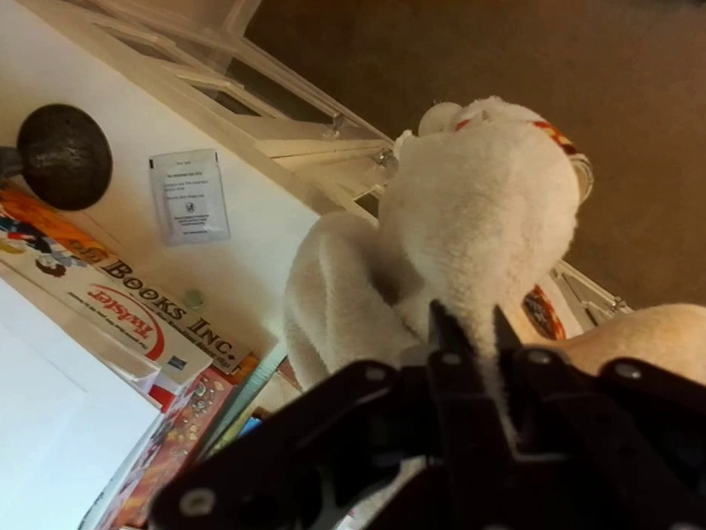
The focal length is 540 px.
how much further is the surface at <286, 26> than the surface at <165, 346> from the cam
Something like 103.5 cm.
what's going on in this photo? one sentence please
a black gripper is by some fluffy off-white cloth next to a white surface with game boxes, a small packet and a dark round metal-looking thing on it.
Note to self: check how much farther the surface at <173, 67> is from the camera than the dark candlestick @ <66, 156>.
The surface at <173, 67> is farther by 18.9 cm.
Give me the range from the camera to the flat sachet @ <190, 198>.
About 47.4 cm from the camera.
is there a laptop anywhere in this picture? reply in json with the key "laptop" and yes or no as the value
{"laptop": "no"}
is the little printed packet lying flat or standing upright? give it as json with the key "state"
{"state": "lying flat"}
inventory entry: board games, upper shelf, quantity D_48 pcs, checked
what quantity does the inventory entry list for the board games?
D_48 pcs
